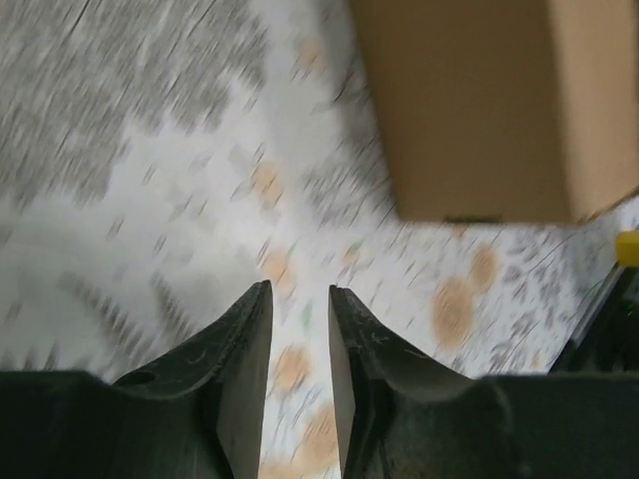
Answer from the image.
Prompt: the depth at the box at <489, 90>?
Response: roughly 16.7 cm

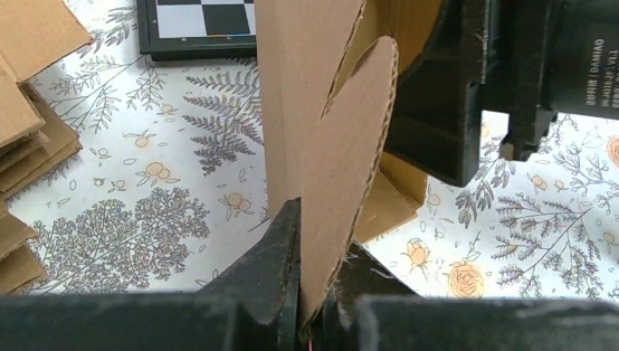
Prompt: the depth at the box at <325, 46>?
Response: roughly 11.8 cm

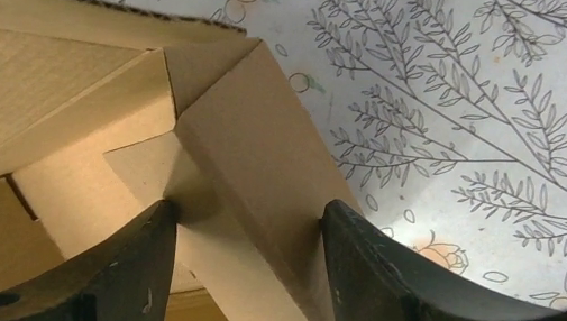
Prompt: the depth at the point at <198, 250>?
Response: roughly 15.1 cm

